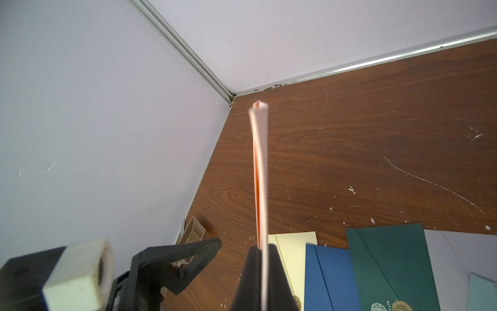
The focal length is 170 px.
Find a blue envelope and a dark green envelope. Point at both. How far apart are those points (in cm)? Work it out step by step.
Blue envelope: pixel (330, 293), depth: about 30.2 cm
Dark green envelope: pixel (389, 251), depth: about 28.9 cm
Gap in the image plane: about 11.9 cm
Depth gap = 30.2 - 28.9 = 1.3 cm
Straight-line distance = sqrt(gap in the image plane^2 + depth gap^2) = sqrt(11.9^2 + 1.3^2) = 12.0 cm
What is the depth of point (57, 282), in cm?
10.1
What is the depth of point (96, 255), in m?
0.118
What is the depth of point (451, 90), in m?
0.341
